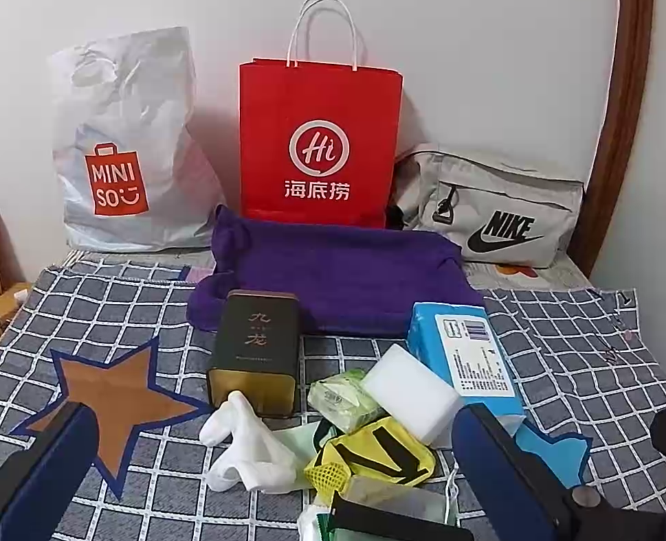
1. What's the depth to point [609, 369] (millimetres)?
I'd say 475 mm.
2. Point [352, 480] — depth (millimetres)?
It's about 288 mm away.
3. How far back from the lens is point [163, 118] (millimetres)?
Somewhere near 475 mm.
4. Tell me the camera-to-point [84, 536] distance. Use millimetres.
237 mm from the camera.
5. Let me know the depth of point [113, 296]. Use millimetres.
494 mm, roughly.
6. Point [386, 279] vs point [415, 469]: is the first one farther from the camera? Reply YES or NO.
YES
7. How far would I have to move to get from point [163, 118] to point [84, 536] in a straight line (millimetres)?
The distance is about 468 mm.
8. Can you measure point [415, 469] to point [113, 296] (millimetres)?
417 mm or so.
